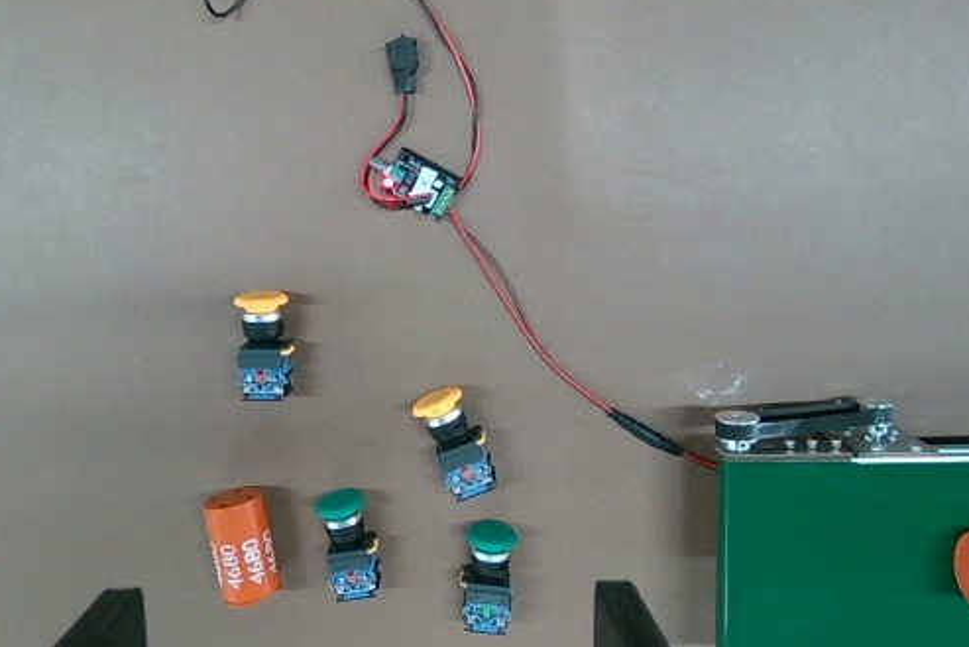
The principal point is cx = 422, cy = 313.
Operator: Where in 3D space is the orange cylinder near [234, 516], relative to the camera? Use the camera axes x right, y down, z forward and give the answer in centimeters.
Robot: -14.0, 15.1, 56.5
Operator: where's the yellow-capped button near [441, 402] relative to the fingertips? xyz in centimeters, axes x right, y down, z forward
Robot: 2.4, 0.1, 38.5
